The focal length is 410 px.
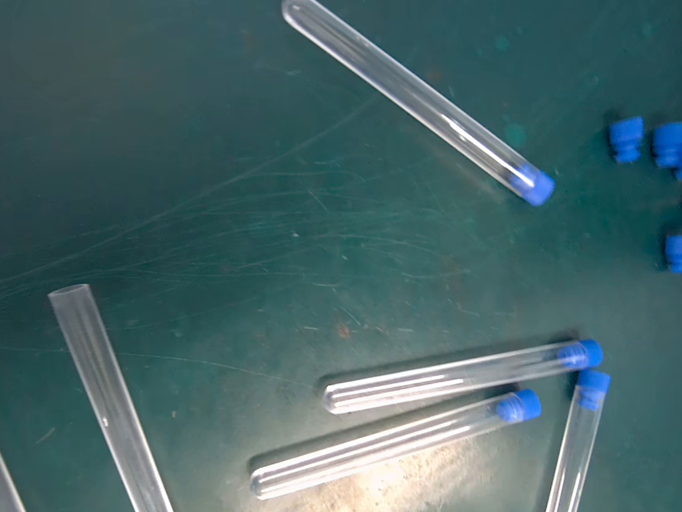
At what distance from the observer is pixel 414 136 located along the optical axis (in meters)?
0.22

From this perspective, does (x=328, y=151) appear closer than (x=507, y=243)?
Yes

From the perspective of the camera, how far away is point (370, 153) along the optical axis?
8.50 inches

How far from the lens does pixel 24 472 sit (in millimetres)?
173

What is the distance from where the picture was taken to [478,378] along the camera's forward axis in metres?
0.22

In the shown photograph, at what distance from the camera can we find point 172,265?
0.630 ft

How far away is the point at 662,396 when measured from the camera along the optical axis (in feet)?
0.83

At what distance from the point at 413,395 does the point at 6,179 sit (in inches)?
8.34

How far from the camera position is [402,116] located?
0.724 ft

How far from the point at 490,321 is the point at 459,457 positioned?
2.90 inches

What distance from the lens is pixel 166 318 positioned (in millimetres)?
190

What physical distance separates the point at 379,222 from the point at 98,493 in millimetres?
182

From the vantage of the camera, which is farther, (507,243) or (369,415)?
(507,243)

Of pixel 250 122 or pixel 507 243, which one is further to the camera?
pixel 507 243

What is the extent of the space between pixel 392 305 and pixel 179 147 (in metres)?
0.13

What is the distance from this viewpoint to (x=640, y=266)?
0.824ft

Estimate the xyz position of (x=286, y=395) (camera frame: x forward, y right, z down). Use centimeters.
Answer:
(20.0, -2.7, 6.7)

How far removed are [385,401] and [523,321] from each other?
0.09 m

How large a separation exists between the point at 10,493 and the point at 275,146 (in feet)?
0.62

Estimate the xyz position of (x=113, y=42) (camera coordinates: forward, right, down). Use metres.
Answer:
(0.192, -0.101, -0.087)

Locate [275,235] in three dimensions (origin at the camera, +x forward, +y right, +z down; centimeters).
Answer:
(20.3, -3.2, -0.8)
